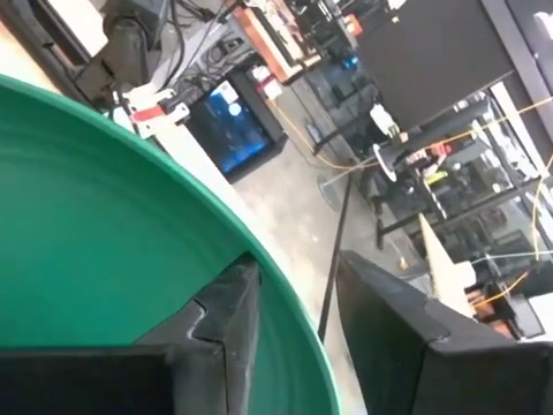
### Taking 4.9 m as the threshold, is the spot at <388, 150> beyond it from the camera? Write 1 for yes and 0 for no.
0

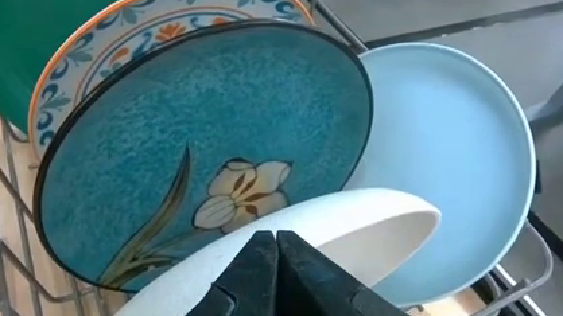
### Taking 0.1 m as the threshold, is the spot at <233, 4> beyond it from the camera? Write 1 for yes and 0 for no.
1

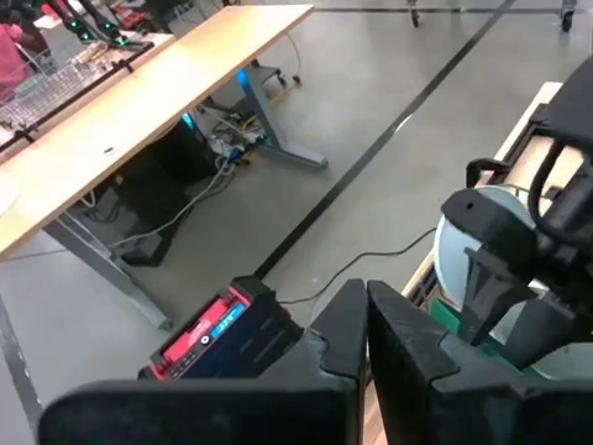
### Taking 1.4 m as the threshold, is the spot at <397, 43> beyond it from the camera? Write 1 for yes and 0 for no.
1

